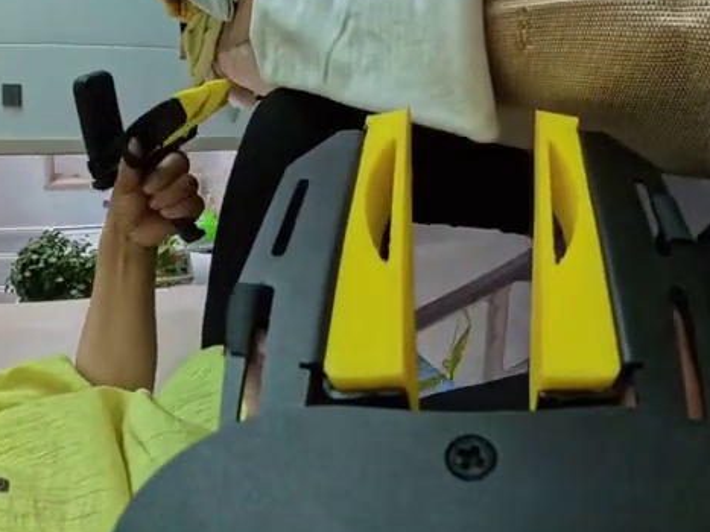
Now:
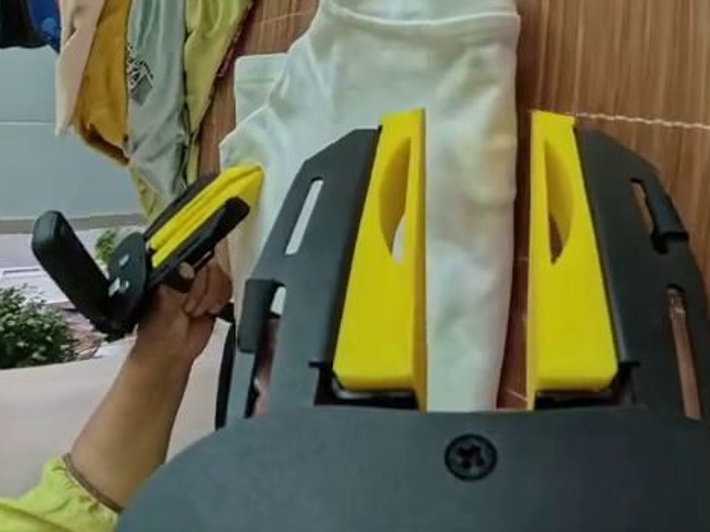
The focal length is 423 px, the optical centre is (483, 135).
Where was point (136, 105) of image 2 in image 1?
out of view
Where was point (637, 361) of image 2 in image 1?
on the gripper
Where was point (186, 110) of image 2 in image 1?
out of view
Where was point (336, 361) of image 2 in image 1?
on the gripper
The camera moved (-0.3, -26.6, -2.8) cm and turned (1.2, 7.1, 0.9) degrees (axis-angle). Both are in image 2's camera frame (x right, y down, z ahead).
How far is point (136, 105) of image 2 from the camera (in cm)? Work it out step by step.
Same point in image 1: out of view, so can't triangulate
Depth by eye ≈ 45.6 cm
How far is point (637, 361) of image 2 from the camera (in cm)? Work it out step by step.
Same point in image 1: it moves with the camera, so can't triangulate
Depth by eye ≈ 6.1 cm
